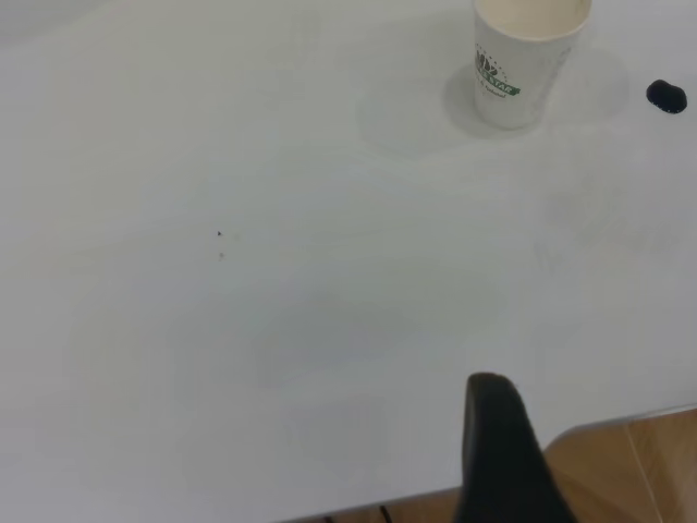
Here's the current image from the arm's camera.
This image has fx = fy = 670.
Query: Looking at this photo, would you say the surface at (494, 342) is nearer to the camera than the surface at (338, 125)?
Result: yes
Query: Looking at this photo, would you say the surface at (673, 51) is nearer to the camera than the cup at pixel (521, 67)?
Result: no
Query: is the camera less than 30 cm away from the surface at (261, 294)
Result: no
Query: Say the depth of the surface at (612, 227). (in cm) Just the number.
Result: 54
Query: From where this photo was taken, how far away is the surface at (479, 244)? (in cm) Just the number.
Result: 54
Query: what depth is the surface at (295, 265) at
(in cm) Just the number.
Result: 54
